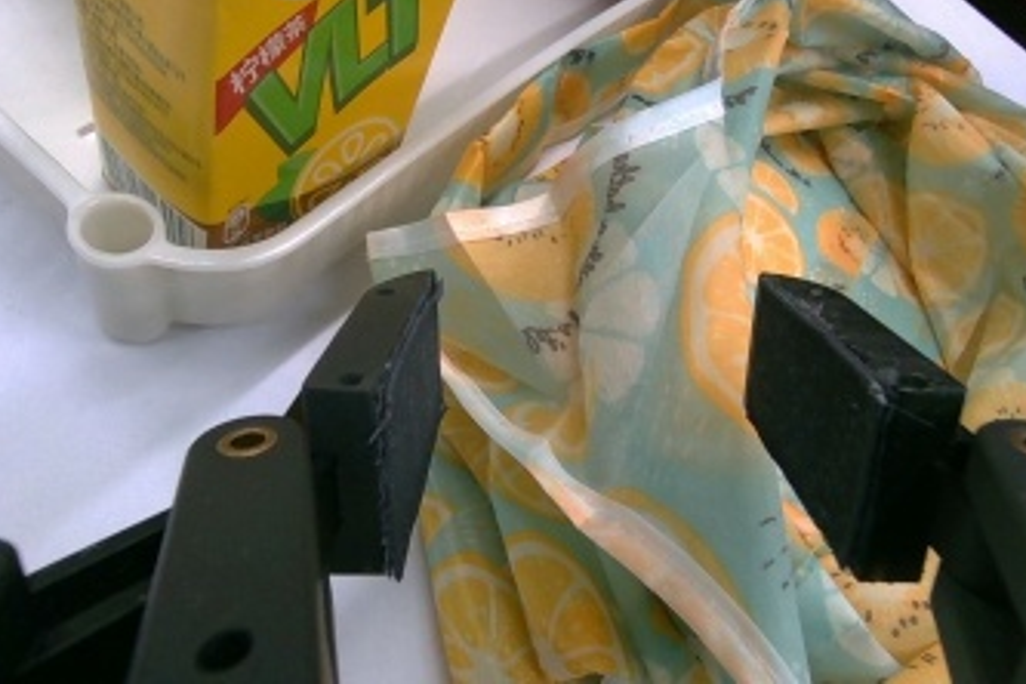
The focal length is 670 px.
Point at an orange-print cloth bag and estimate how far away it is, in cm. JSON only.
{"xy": [790, 140], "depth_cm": 30.0}
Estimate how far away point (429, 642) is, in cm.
14.9
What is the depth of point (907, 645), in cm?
12.1
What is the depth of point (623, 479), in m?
0.115
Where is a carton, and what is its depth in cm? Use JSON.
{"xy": [260, 44], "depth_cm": 11.7}
